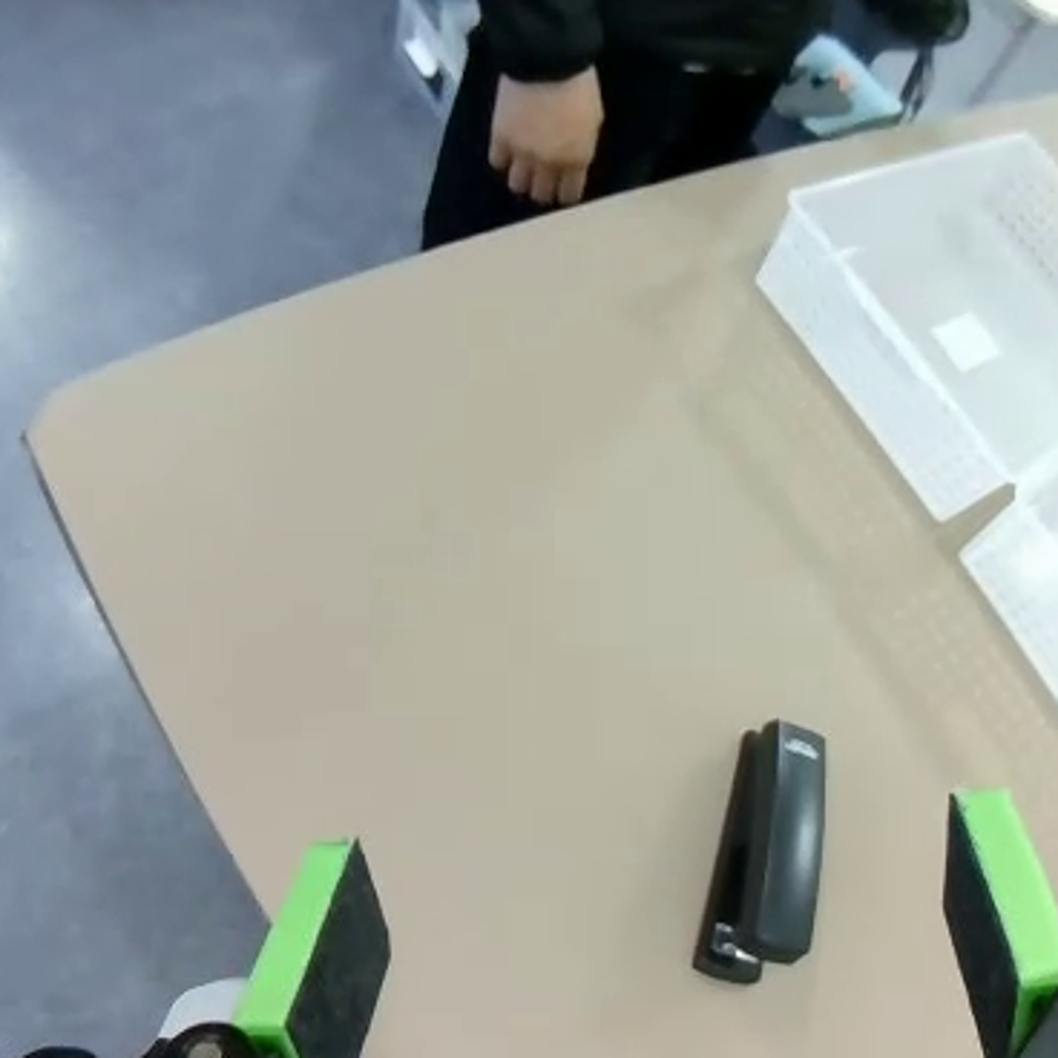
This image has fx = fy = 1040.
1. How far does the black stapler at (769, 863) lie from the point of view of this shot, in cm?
42.5 cm
